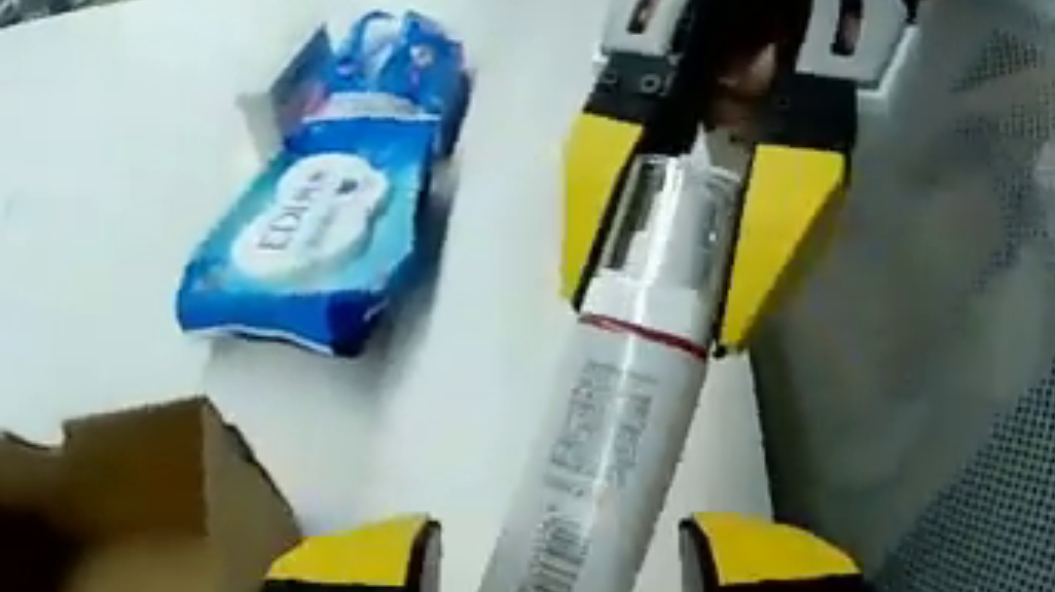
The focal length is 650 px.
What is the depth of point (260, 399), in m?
0.288
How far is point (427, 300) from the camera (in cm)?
34.0
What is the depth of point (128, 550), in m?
0.213
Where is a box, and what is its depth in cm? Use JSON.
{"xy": [81, 581], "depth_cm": 19.9}
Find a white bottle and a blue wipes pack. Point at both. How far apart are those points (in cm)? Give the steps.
White bottle: at (575, 541), depth ≈ 11.5 cm
Blue wipes pack: at (306, 263), depth ≈ 30.7 cm
Offset across the image ≈ 13.8 cm
Depth offset = 30.7 - 11.5 = 19.2 cm
Distance = √(offset across the image² + depth offset²) = √(13.8² + 19.2²) = 23.6 cm
